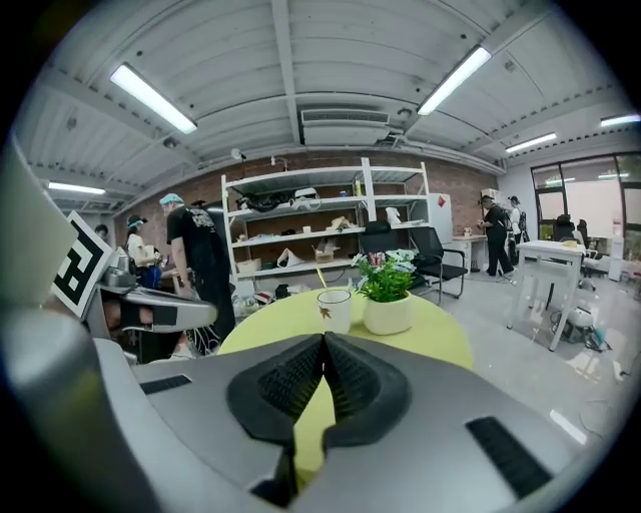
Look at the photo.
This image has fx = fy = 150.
> How much more depth does the spot at column 396, row 123 have than the cup at column 333, row 310?
(A) 0.70 m
(B) 1.89 m
(C) 0.42 m
(D) 1.15 m
B
> So how far is the cup at column 333, row 310 from the spot at column 324, row 156?
(A) 0.65 m
(B) 1.41 m
(C) 3.07 m
C
> From the viewpoint of this shot, is the spot at column 281, row 228 under 5 m away?
(A) No
(B) Yes
B
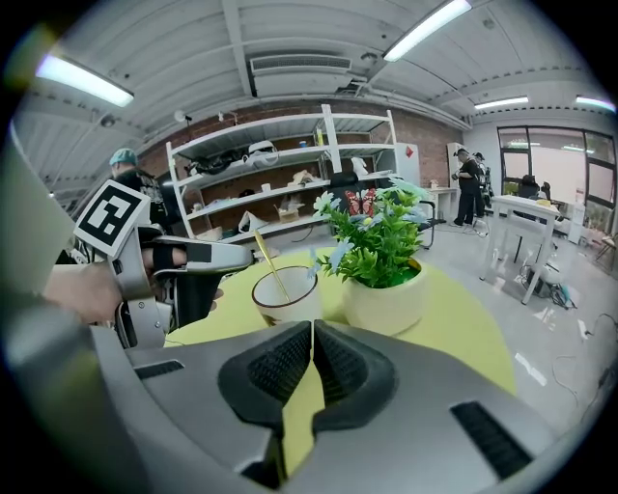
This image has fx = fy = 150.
> So how far is the spot at column 201, row 243 from the plant at column 381, row 255?
(A) 0.42 m
(B) 0.19 m
(C) 0.91 m
B
> From the viewpoint of this shot, is the spot at column 448, row 242 under 0.8 m away?
(A) No
(B) Yes
A
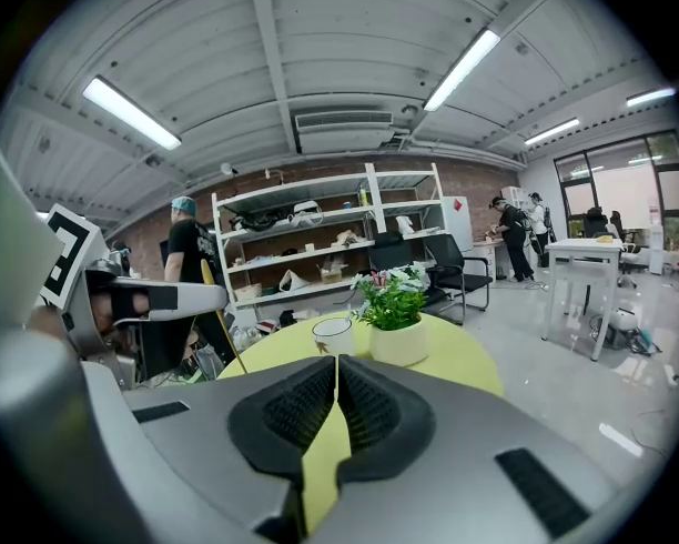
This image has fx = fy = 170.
> So how far is the flowers at column 395, row 310 from the spot at column 441, row 249?
(A) 0.52 m
(B) 1.04 m
(C) 2.09 m
C
> From the viewpoint of this shot, is the flowers at column 395, row 310 under 0.7 m away?
(A) Yes
(B) No
A
